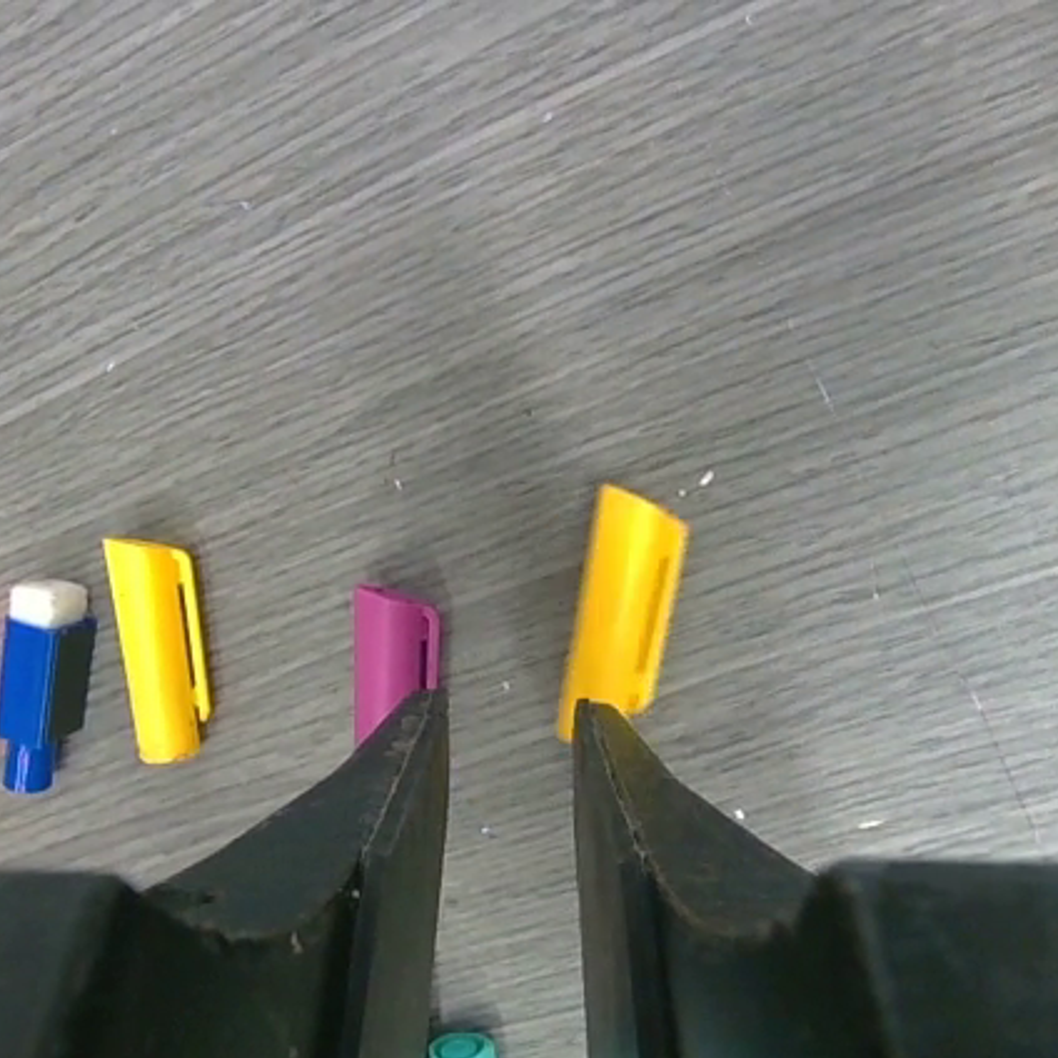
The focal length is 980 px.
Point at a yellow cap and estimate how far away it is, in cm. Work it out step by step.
Location: (637, 542)
Edges: (578, 611), (666, 628)
Apparent size = √((666 - 578)² + (628 - 611)²) = 90 px
Actual size ≈ 1.5 cm
Depth = focal length × actual size / apparent size = 980 × 1.5 / 90 = 16.3 cm
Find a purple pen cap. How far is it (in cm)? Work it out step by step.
Location: (395, 625)
Edges: (355, 664), (437, 664)
Apparent size = 437 - 355 = 82 px
Actual size ≈ 1.4 cm
Depth = focal length × actual size / apparent size = 980 × 1.4 / 82 = 16.7 cm
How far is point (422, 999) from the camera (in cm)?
11.8
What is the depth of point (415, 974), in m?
0.108
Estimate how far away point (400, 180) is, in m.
0.165
